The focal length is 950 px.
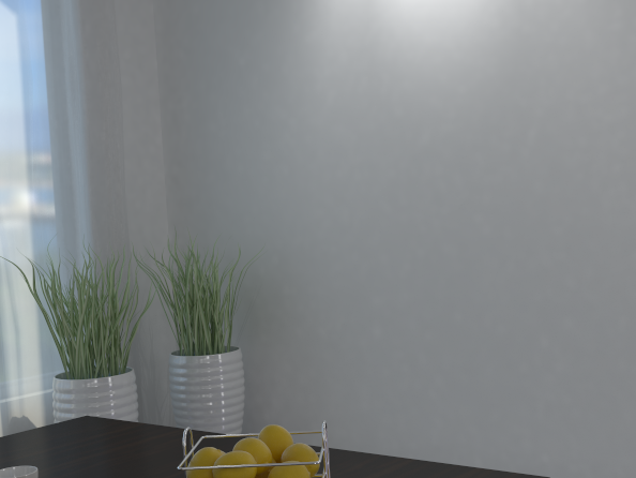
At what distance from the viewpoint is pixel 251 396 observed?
17.4ft

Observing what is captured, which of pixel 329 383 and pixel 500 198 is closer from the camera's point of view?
pixel 500 198

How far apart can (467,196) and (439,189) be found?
0.15 metres

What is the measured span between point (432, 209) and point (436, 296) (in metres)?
0.41

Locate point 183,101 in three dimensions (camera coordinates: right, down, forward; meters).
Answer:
(-0.78, -0.80, 5.50)

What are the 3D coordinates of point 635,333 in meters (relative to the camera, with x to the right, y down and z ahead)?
(1.30, 0.39, 3.93)

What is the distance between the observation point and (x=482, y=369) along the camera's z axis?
173 inches

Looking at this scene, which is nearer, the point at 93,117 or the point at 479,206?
the point at 479,206

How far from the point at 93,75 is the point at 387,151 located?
173 centimetres

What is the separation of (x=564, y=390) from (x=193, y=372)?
185 centimetres

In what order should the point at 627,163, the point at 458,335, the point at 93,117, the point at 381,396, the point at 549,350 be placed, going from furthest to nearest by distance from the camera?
the point at 93,117
the point at 381,396
the point at 458,335
the point at 549,350
the point at 627,163

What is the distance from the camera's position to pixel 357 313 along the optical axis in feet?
15.8

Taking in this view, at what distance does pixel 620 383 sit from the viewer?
13.1ft

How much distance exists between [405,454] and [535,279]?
1134 mm

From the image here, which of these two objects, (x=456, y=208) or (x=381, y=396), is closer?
(x=456, y=208)

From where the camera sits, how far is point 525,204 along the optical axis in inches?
165

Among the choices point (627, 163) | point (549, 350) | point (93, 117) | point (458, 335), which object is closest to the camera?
point (627, 163)

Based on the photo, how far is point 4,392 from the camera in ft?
15.2

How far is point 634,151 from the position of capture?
12.8 ft

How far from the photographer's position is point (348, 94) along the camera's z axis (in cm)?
476

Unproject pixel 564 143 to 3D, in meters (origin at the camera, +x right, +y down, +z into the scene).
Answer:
(1.05, -0.41, 4.07)

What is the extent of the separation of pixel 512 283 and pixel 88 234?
228 centimetres

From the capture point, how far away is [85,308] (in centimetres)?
428
